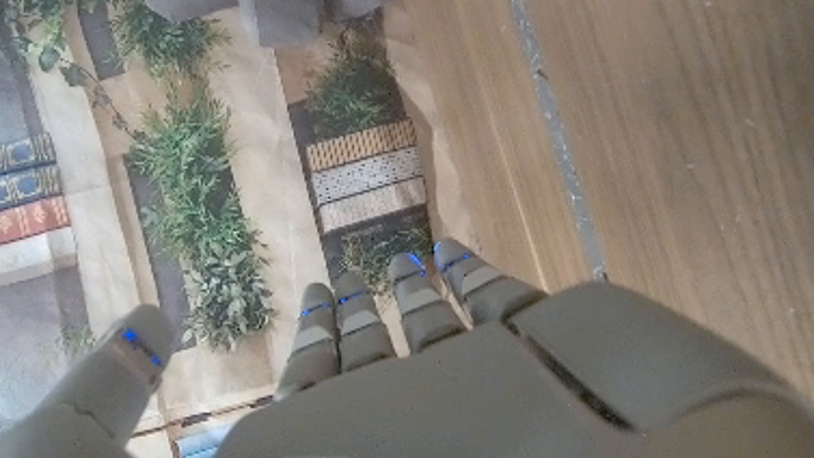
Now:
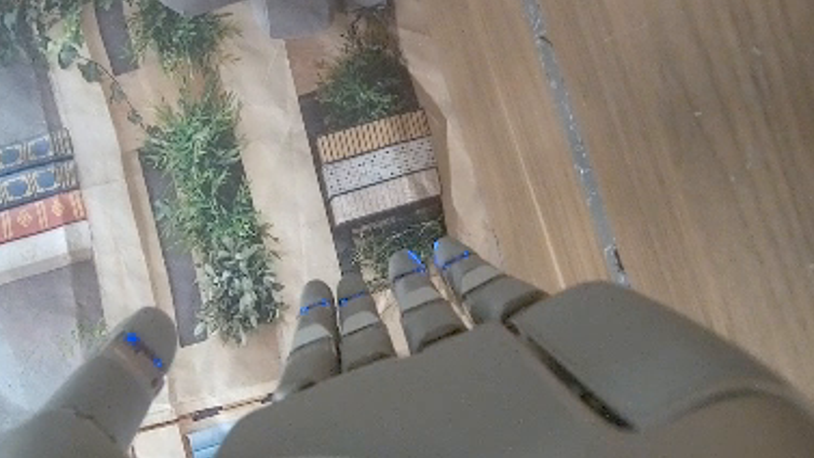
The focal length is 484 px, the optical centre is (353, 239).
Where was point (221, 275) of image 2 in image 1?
[209, 281]
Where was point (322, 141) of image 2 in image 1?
[311, 150]
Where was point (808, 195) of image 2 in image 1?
[791, 251]
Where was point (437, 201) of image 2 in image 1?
[423, 210]
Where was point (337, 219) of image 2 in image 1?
[326, 226]
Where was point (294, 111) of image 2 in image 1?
[283, 119]
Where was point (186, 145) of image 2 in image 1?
[174, 152]
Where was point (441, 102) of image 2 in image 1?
[427, 112]
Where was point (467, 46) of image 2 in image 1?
[458, 64]
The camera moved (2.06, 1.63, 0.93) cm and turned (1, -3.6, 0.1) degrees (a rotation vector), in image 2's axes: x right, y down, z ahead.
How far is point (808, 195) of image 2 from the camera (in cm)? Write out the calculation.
Match in image 1: (791, 251)
Lens distortion: small
Without the rotation = (791, 251) rotated by (-1, 3.6, -0.1) degrees = (850, 260)
Disparity in y = 260 - 195 = 65 px
Pixels from centre = 260 - 239 = 21 px
Depth = (focal length · move down - pixels from centre · move ahead) / disparity = (484 · 1.63 - 21 · 0.93) / 65 = (788.92 - 19.53) / 65 = 769.39 / 65 = 11.8 cm
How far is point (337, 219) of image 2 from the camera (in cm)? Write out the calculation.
Match in image 1: (326, 226)
Lens distortion: small
Without the rotation = (326, 226) rotated by (-1, 3.6, -0.1) degrees = (356, 234)
Disparity in x = 356 - 337 = 19 px
Pixels from centre = 356 - 353 = 3 px
Depth = (focal length · move right - pixels from centre · move ahead) / disparity = (484 · 2.06 - 3 · 0.93) / 19 = (997.04 - 2.79) / 19 = 994.25 / 19 = 52.3 cm
